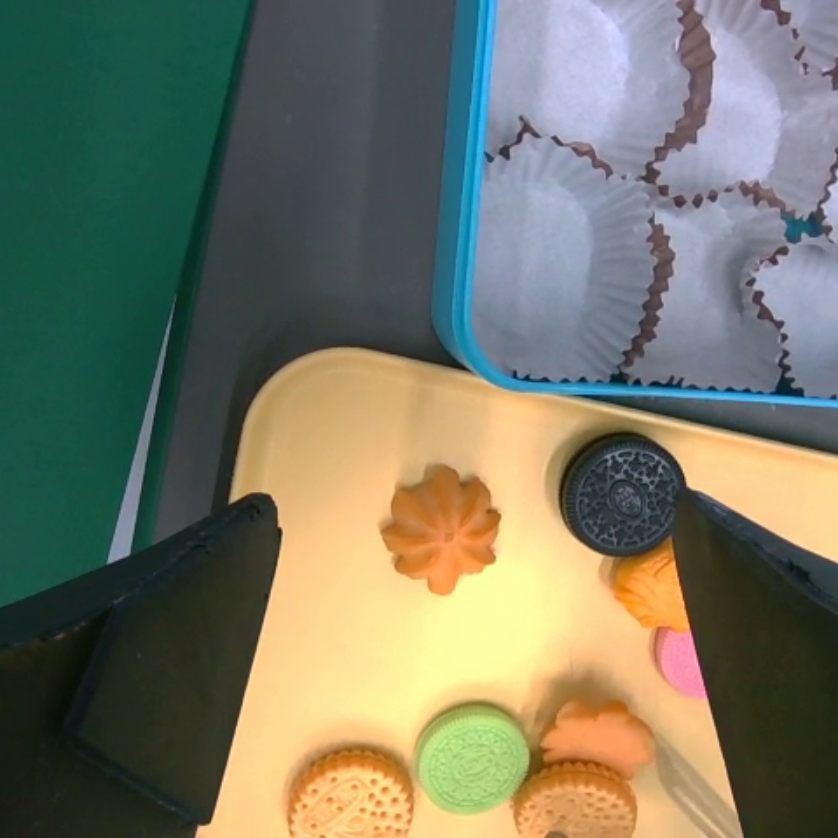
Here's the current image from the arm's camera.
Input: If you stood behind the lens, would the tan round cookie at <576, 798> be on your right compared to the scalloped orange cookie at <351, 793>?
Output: Yes
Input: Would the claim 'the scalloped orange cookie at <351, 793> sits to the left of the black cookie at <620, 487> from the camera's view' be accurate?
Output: Yes
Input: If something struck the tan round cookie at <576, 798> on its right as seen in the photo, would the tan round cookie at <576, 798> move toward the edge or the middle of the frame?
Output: The middle
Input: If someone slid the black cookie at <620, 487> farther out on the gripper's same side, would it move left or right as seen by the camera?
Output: Right
